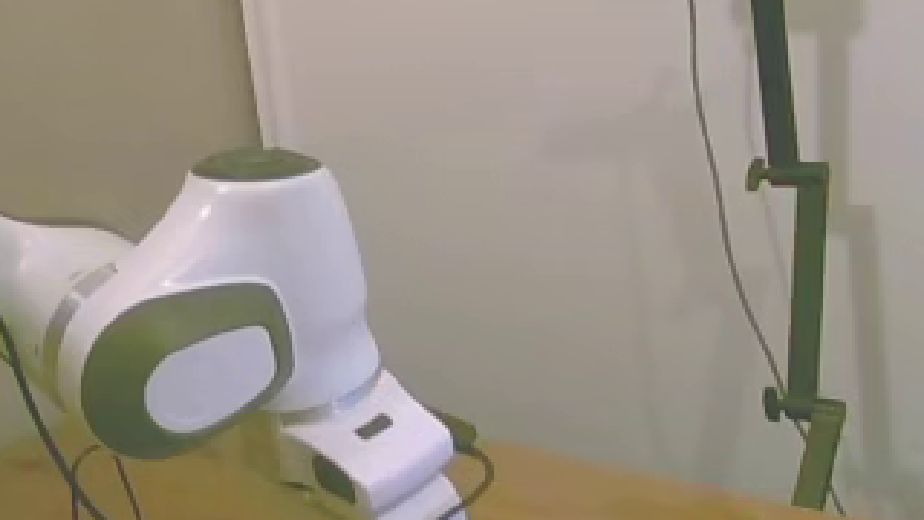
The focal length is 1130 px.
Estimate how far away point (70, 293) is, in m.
0.57
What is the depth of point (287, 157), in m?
0.60
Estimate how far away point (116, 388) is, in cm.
52.9
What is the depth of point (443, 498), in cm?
60.5
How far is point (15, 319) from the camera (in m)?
0.60
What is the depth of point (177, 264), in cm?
55.3
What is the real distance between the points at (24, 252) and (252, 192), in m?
0.14
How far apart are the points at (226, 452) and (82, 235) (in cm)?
18.5
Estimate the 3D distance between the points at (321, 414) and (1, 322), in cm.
18.0
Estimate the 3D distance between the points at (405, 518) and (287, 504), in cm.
12.1
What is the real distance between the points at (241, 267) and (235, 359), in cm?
4.7
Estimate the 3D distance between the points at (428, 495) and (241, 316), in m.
0.15
